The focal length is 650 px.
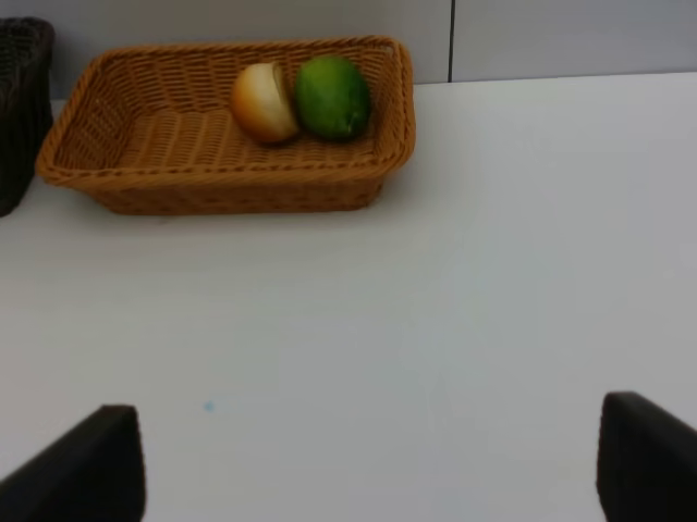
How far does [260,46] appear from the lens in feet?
1.873

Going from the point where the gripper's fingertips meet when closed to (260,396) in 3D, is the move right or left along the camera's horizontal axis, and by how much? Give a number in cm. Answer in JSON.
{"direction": "left", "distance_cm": 5.7}

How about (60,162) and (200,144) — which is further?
(200,144)

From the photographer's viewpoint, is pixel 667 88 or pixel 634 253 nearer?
pixel 634 253

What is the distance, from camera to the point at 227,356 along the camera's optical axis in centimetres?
42.6

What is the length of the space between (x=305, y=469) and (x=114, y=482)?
0.892 ft

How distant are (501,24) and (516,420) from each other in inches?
14.52

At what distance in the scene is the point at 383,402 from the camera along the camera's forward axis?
1.290ft

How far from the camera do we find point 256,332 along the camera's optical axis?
43.8 centimetres

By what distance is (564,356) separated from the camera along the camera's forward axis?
406 mm

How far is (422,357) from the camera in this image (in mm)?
414

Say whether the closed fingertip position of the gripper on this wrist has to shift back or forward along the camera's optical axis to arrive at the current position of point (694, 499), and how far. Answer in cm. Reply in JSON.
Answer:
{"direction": "back", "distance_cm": 2.4}

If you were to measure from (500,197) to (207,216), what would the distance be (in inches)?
9.08

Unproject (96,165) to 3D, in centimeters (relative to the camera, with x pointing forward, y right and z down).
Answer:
(53.4, -20.2, -8.0)

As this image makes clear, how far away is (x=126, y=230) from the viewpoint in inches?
20.42

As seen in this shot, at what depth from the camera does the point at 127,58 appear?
1.900ft

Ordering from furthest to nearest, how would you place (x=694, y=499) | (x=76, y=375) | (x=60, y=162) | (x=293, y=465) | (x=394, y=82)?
(x=394, y=82)
(x=60, y=162)
(x=76, y=375)
(x=293, y=465)
(x=694, y=499)

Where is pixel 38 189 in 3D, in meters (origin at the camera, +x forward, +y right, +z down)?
(0.562, -0.261, -0.064)

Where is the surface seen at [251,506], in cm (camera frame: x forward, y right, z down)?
(35.6, -5.2, 13.0)

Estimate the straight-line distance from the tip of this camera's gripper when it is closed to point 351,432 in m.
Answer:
0.270

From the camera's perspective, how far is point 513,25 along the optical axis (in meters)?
0.586

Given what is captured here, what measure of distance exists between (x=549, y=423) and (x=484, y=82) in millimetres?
363

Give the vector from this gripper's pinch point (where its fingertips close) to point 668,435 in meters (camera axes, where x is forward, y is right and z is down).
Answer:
(-0.020, 0.044, -0.005)

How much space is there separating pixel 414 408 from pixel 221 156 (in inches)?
11.27

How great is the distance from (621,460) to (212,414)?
31.2cm

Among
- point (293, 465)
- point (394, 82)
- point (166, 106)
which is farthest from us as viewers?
point (166, 106)

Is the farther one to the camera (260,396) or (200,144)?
(200,144)
